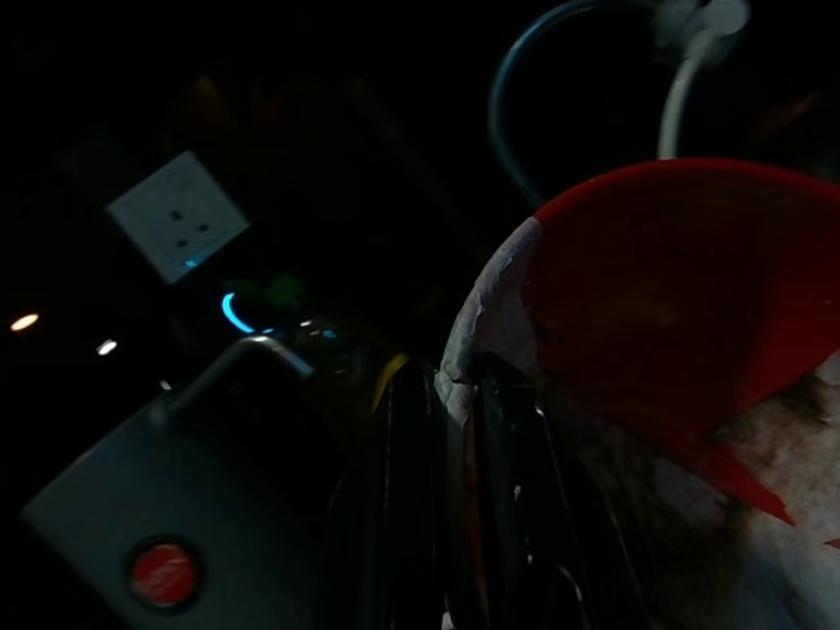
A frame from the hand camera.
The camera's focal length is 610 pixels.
<question>Is the white wall socket more than 0.033 m wide, edge to edge?</question>
<answer>Yep.</answer>
